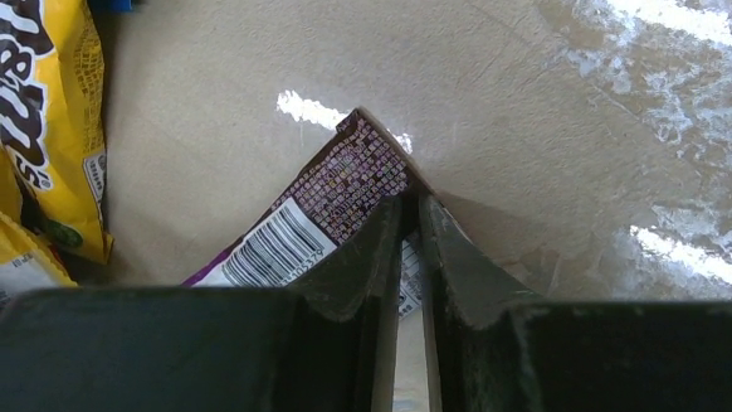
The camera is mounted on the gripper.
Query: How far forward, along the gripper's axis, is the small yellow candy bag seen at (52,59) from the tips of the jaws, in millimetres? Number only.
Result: 32
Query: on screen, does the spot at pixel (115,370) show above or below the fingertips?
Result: below
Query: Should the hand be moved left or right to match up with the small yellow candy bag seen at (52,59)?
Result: left
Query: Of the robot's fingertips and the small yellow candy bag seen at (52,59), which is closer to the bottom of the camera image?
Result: the robot's fingertips
